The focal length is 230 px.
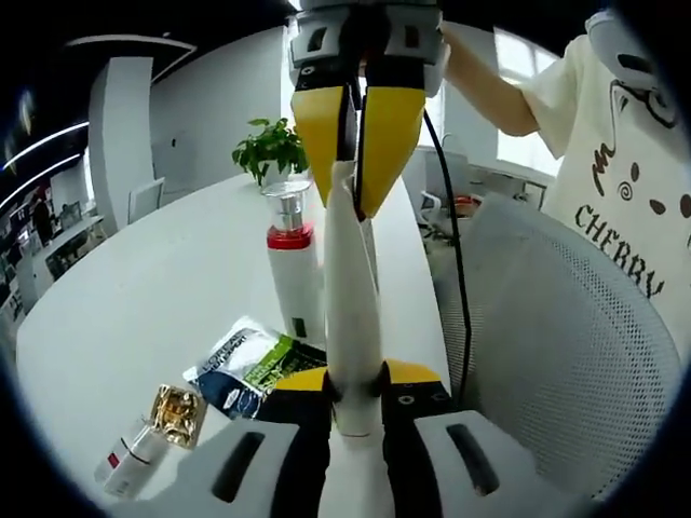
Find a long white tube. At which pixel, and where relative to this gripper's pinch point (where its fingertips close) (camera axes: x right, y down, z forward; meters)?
(352,313), offset (0.003, -0.032, -0.052)

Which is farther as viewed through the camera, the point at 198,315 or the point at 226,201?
the point at 226,201

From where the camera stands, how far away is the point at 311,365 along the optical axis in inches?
8.15

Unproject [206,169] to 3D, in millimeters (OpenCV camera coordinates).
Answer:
(-1885, -1146, 2390)

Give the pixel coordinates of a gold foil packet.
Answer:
(173,412)

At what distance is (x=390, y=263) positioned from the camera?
0.386 meters

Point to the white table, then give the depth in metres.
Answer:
[162,291], 0.297 metres

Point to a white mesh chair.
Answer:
[551,356]

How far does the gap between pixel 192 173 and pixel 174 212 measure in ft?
7.801

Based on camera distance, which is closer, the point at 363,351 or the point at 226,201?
the point at 363,351

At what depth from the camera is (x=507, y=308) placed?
0.206 metres

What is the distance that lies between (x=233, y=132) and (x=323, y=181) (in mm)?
2924

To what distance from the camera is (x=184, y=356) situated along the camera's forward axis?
0.649 feet

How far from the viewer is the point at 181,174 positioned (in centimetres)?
240.5

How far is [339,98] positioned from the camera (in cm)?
6.6

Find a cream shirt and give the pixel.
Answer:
[626, 173]

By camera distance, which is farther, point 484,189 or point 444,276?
point 484,189

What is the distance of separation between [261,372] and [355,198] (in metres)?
0.203

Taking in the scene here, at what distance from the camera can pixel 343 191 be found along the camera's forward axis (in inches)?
2.64

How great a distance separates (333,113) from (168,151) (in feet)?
12.134

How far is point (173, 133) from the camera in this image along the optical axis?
6.916 feet

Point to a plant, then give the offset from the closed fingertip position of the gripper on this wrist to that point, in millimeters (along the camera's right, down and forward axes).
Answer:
(270, 149), offset (-336, -505, 717)

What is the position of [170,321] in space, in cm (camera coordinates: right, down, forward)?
(-26.1, 9.2, 24.3)
